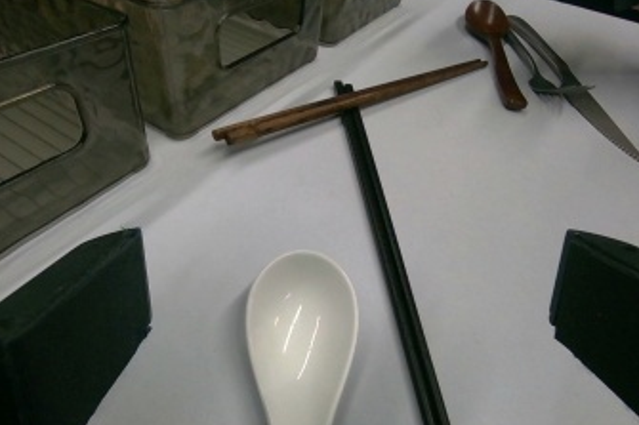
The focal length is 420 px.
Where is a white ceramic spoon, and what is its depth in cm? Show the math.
Pixel: (302, 303)
Edge pixels: (248, 347), (353, 347)
Apparent size = 353 - 248 = 105 px
Real size: about 3.8 cm
Depth = focal length * real size / apparent size = 420 * 3.8 / 105 = 15.2 cm
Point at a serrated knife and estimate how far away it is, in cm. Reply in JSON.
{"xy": [580, 100], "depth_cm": 32.5}
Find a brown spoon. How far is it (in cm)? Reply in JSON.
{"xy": [485, 20], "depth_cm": 38.2}
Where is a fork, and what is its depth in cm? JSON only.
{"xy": [540, 86], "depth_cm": 33.0}
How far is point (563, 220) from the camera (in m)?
0.231
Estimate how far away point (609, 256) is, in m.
0.073
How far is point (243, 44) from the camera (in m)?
0.327
